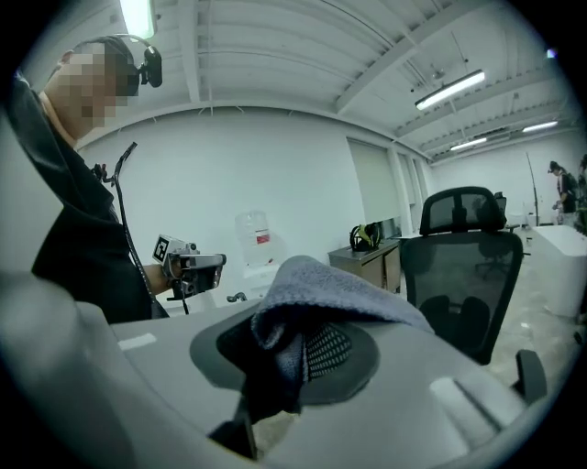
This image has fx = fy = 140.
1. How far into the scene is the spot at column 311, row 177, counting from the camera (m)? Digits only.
1.706
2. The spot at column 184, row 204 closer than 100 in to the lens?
yes
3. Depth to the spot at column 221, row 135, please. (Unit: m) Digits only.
1.322
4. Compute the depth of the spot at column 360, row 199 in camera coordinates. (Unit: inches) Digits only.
79.3
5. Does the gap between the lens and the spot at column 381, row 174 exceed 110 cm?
yes
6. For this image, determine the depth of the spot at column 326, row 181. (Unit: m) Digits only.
1.787
